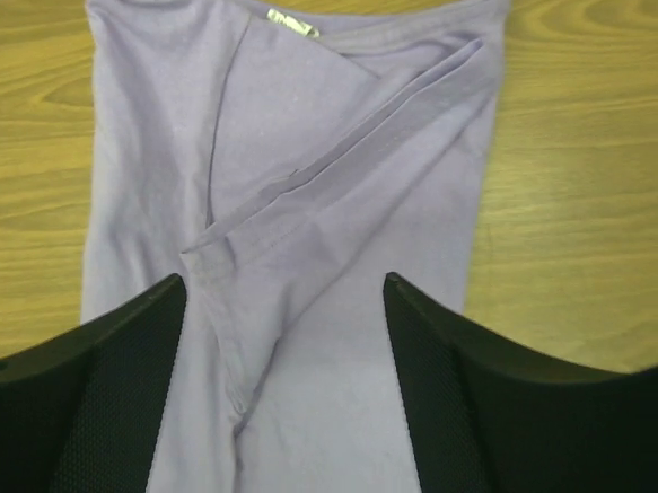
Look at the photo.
Operator: How far away along the pointing direction is the lavender t-shirt seen at (288, 155) from the gripper fingertips?
Robot: 108 millimeters
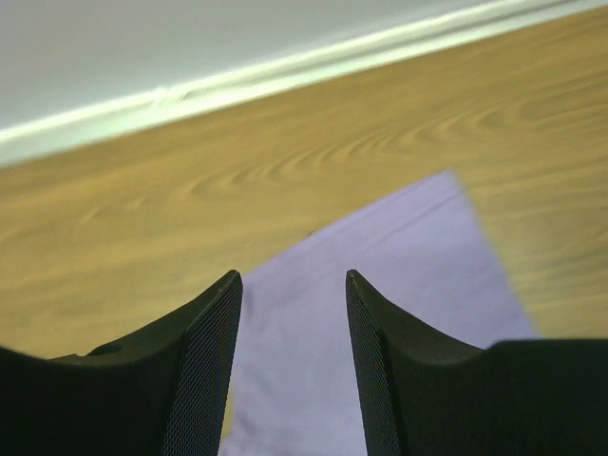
Operator: How far away along the pointing direction is the cloth seen at (416, 242) from the gripper fingertips?
Robot: 73 millimeters
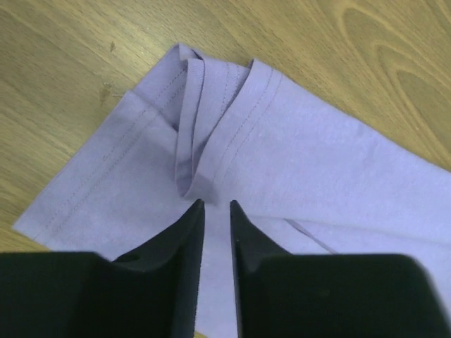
Operator: How far away along the pointing direction is the cloth seen at (218, 132) from the gripper fingertips?
Robot: 44 millimeters
